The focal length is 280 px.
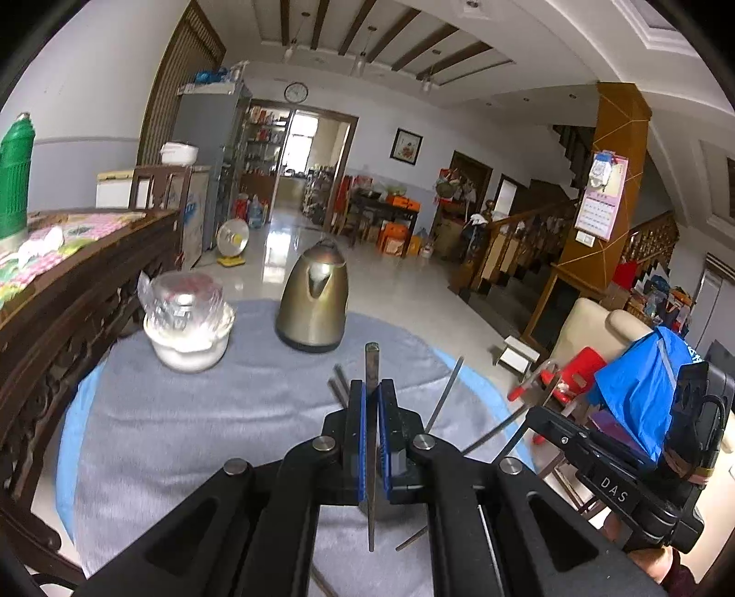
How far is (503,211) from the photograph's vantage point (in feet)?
16.75

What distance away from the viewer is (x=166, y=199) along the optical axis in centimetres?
113.3

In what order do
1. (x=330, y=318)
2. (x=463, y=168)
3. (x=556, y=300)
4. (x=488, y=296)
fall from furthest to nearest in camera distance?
(x=463, y=168)
(x=488, y=296)
(x=556, y=300)
(x=330, y=318)

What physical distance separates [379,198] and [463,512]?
4326 mm

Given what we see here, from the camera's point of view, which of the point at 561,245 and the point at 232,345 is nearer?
the point at 232,345

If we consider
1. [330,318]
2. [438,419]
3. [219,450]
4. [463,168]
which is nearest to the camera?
[219,450]

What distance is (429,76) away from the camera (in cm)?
248.1

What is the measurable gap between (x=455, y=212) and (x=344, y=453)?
17.721 ft

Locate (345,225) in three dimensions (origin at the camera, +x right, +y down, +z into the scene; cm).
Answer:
(-32.7, -144.0, 433.9)

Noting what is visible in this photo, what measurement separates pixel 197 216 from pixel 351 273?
165.9 cm

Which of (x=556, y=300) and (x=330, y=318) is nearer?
(x=330, y=318)

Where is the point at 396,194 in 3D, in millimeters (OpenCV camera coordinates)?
(456, -1840, 3981)

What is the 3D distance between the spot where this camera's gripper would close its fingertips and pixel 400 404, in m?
0.42

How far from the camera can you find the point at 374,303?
2416 mm

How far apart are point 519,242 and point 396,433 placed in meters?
3.60

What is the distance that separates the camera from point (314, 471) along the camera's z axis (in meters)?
0.07

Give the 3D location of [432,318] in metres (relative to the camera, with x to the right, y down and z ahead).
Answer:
(0.585, 0.028, 2.457)

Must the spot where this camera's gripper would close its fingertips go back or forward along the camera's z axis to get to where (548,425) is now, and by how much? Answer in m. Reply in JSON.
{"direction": "forward", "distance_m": 0.027}

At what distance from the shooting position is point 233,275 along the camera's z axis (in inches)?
87.00

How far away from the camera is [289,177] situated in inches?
169.81

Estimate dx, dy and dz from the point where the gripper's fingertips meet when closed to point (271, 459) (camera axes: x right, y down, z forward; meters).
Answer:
(-0.135, 0.171, 0.218)

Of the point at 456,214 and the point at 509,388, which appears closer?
the point at 509,388

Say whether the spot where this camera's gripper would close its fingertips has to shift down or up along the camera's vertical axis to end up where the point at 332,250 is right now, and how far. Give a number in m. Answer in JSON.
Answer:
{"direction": "up", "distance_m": 0.168}

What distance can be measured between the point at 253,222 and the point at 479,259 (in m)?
3.07

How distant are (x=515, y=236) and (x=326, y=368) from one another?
10.557 ft

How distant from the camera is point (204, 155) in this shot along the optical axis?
203.4 cm

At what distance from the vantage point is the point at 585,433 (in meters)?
0.14
